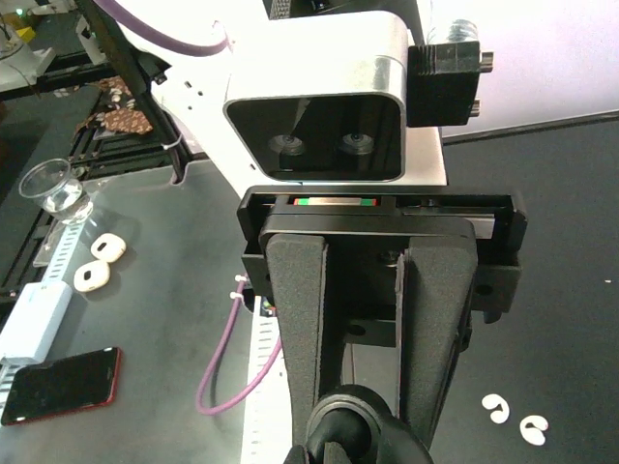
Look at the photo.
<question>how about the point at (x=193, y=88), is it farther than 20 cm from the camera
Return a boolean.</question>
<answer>true</answer>
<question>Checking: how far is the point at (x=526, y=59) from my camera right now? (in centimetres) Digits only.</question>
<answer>64.9</answer>
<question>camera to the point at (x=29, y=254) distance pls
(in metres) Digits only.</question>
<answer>0.731</answer>
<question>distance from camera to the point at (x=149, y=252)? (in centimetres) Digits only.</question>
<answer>67.1</answer>
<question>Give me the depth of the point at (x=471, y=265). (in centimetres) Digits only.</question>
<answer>12.1</answer>
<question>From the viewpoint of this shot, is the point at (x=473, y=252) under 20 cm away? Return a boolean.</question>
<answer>true</answer>
